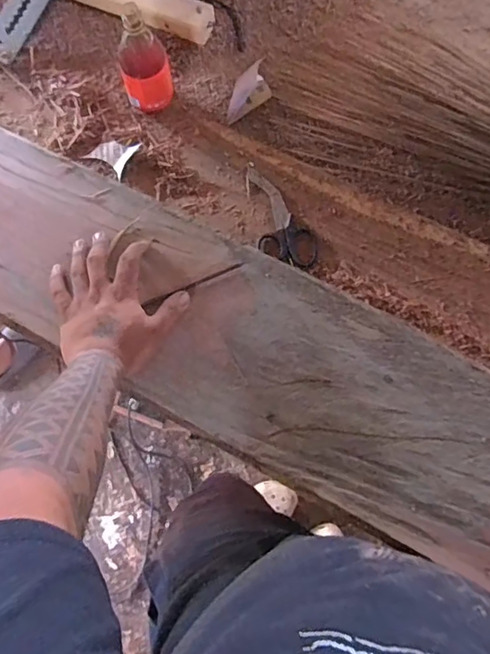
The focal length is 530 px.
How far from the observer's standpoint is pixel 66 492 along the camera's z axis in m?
0.36

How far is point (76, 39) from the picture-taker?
824mm

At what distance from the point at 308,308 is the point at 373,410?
0.14 m

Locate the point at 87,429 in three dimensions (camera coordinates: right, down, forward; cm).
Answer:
(-12.9, 8.0, 43.4)

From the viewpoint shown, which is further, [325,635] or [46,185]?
[46,185]

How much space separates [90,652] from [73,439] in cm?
18.4

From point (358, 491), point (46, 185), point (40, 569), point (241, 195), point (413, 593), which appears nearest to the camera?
point (40, 569)

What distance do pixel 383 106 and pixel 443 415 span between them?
487 mm

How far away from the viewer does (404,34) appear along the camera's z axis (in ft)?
2.85

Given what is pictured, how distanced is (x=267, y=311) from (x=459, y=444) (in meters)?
0.26

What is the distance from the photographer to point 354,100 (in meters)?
0.82

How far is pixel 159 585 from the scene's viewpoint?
2.183ft

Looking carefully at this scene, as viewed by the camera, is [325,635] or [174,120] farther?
[174,120]

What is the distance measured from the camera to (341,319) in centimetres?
65.3

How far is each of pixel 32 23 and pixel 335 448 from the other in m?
0.80

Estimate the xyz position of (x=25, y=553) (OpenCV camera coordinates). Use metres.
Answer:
(-0.111, 0.111, 0.274)

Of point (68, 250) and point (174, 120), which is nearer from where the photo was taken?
point (68, 250)

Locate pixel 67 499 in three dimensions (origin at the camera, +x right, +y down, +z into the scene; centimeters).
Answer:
(-12.0, 11.2, 36.3)

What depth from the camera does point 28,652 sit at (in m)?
0.22

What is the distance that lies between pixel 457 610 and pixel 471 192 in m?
0.60

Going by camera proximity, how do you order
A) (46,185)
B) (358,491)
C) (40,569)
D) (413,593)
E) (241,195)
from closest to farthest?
1. (40,569)
2. (413,593)
3. (358,491)
4. (46,185)
5. (241,195)

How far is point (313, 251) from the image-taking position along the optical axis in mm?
760

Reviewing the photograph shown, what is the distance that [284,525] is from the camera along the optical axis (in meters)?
0.75
